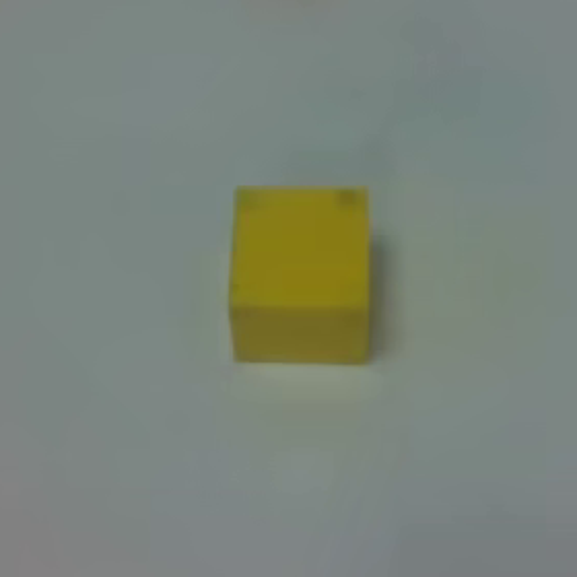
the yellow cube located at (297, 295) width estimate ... 39 mm
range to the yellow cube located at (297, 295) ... 350 mm
